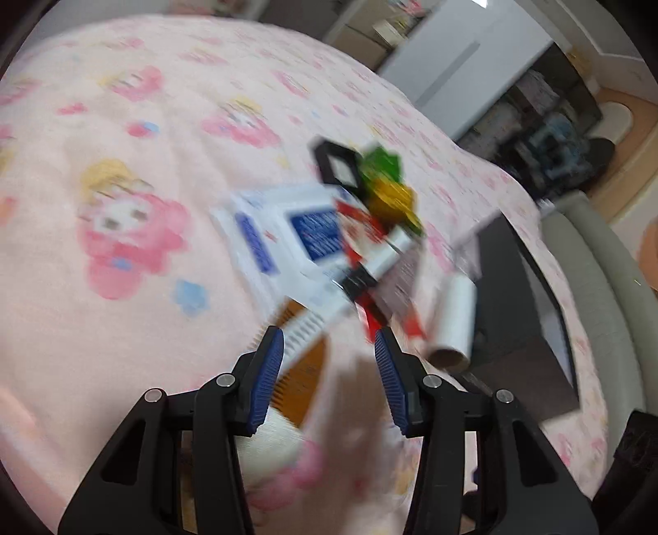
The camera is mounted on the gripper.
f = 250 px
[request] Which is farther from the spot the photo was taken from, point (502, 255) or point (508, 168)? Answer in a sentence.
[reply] Point (508, 168), it's more distant.
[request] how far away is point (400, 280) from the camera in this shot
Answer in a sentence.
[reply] It's about 213 millimeters away.
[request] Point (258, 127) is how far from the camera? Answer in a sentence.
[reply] The depth is 235 millimeters.
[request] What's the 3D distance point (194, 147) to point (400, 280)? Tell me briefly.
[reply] Close to 213 millimeters.
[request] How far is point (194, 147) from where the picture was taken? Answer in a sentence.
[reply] I'd estimate 175 millimeters.
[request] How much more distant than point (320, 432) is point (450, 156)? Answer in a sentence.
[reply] Depth difference is 664 millimeters.
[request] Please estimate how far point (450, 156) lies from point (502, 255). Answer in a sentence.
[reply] It's about 704 millimeters.
